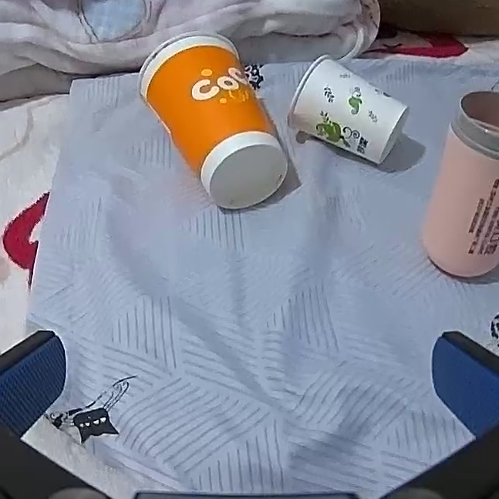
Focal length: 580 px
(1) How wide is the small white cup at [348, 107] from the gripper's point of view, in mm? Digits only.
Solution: 57
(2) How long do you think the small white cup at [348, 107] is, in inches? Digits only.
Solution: 3.3
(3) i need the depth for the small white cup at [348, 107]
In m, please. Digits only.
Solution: 0.424
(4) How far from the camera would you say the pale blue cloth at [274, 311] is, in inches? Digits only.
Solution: 13.0
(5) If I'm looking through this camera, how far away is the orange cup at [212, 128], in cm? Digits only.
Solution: 38.5
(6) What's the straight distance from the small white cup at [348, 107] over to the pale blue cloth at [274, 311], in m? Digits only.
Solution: 0.175
